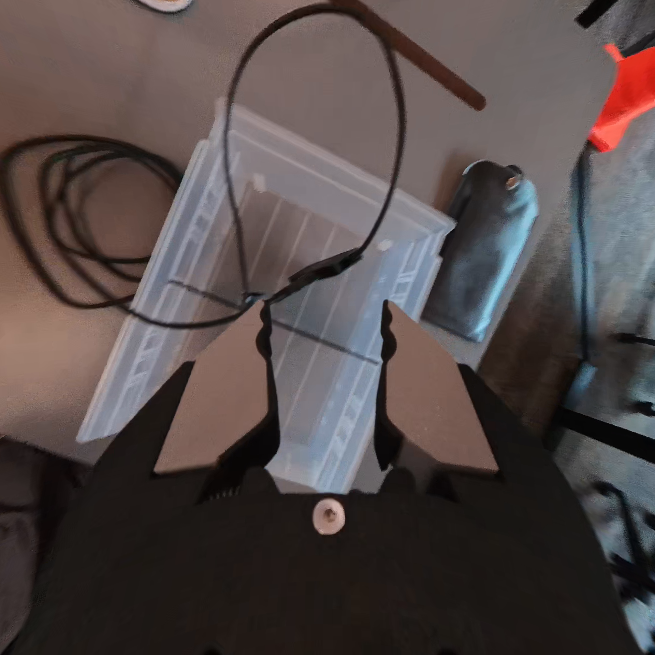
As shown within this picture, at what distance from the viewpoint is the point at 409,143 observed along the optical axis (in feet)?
1.099

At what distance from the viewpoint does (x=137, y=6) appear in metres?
0.276

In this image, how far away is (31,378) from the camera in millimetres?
284

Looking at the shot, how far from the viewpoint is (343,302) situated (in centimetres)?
33.2

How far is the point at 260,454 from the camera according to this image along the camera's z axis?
7.1 cm

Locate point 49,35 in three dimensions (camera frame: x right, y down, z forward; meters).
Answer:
(-0.269, -0.282, 0.266)

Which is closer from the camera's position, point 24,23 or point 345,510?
point 345,510

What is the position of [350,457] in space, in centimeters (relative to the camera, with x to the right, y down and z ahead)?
(2.0, 11.7, 24.8)

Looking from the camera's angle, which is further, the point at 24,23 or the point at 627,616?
the point at 627,616

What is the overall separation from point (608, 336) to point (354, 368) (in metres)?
1.657

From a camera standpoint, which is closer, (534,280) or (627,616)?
(534,280)

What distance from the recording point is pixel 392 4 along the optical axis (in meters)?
0.319

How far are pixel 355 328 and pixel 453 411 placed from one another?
0.864 feet

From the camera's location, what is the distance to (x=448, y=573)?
1.70 inches

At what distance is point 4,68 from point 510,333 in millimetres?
1508

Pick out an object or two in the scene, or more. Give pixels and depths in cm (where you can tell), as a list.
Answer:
- clear plastic bin [407, 219]
- table [126, 212]: 28.9 cm
- black USB cable [393, 117]

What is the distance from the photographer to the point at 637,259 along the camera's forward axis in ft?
4.316

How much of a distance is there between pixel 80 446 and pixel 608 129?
78.42 inches
